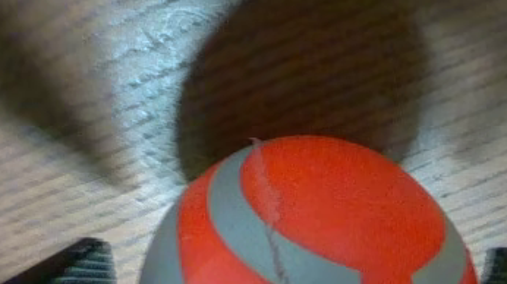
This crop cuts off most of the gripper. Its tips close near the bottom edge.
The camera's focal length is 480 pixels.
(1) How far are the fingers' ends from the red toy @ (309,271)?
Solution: about 37 millimeters
